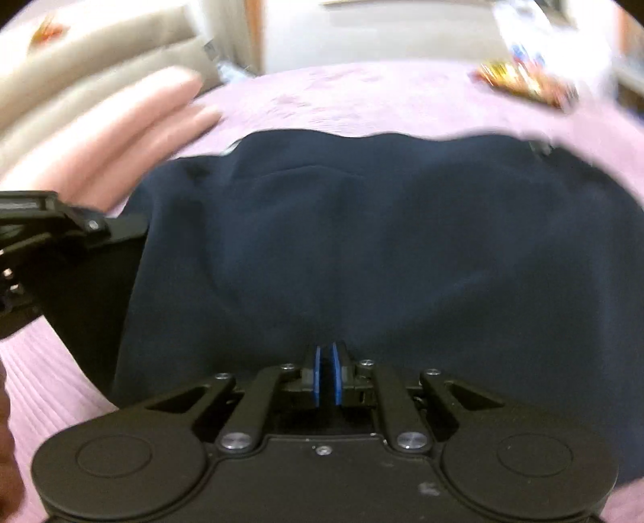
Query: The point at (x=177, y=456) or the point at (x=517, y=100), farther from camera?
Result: point at (x=517, y=100)
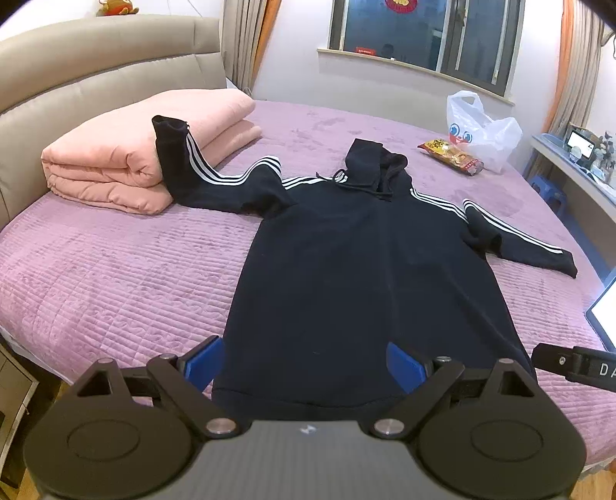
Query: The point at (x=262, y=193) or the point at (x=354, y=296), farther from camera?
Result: point at (x=262, y=193)
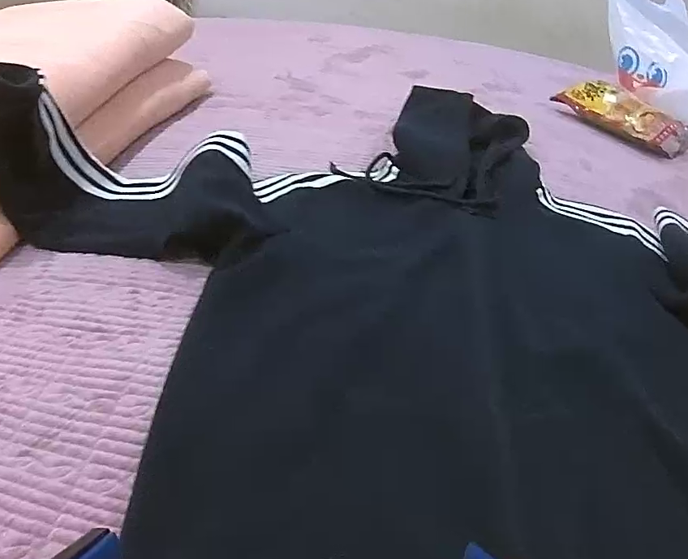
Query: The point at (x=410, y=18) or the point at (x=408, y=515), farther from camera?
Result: point at (x=410, y=18)
